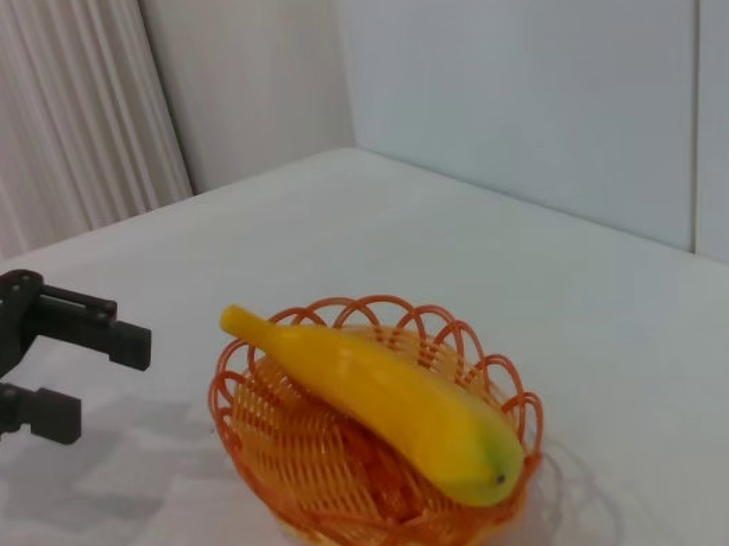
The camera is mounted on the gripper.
(1) Based on this photo, what's the distance between the spot at pixel (14, 497) and the spot at pixel (124, 289) (centimetres)?
Solution: 23 cm
(2) Based on this photo, what's the distance between the spot at pixel (493, 275) and the spot at pixel (577, 489) (centimetres)?
Solution: 21 cm
(3) Based on this photo, what's the distance between the spot at pixel (102, 246) and the spot at pixel (486, 264) (centimetres)?
Solution: 34 cm
(4) Report the depth value at the spot at pixel (493, 275). (in centimetres)
Solution: 53 cm
